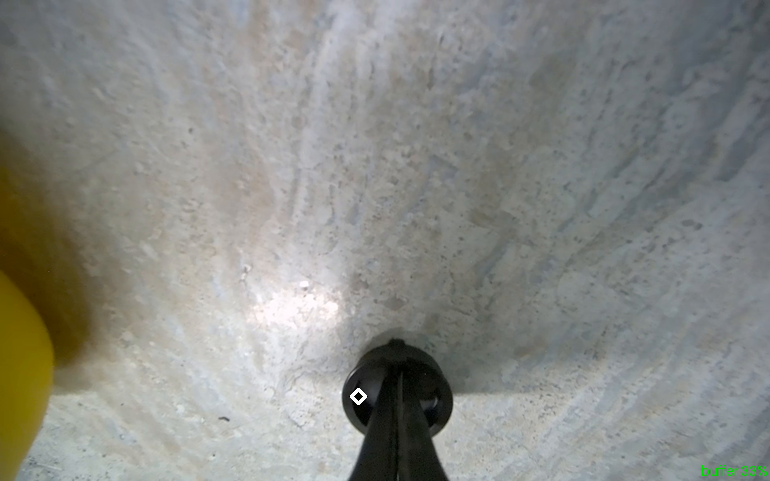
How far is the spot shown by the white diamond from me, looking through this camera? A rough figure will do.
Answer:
10 cm
